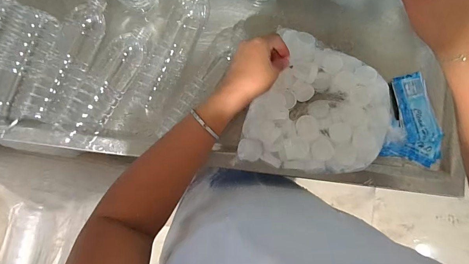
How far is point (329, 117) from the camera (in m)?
0.438
